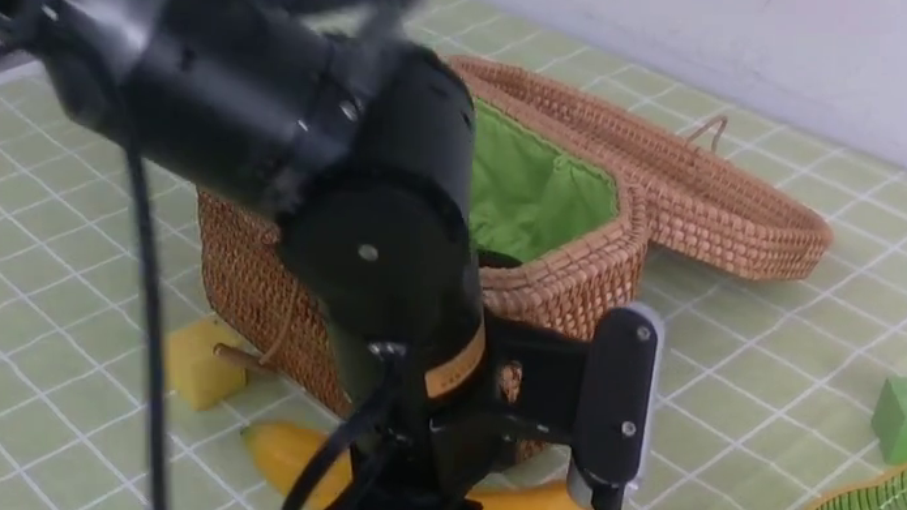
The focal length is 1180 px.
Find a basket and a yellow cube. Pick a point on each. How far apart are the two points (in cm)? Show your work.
Basket: pixel (697, 208), depth ≈ 64.4 cm
Yellow cube: pixel (205, 377), depth ≈ 67.7 cm
Difference in the image plane ≈ 28.5 cm
Depth difference = 67.7 − 64.4 = 3.3 cm
Straight-line distance = √(difference in the image plane² + depth difference²) = √(28.5² + 3.3²) = 28.7 cm
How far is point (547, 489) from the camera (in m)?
0.58
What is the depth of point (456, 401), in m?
0.45
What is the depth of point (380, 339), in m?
0.40
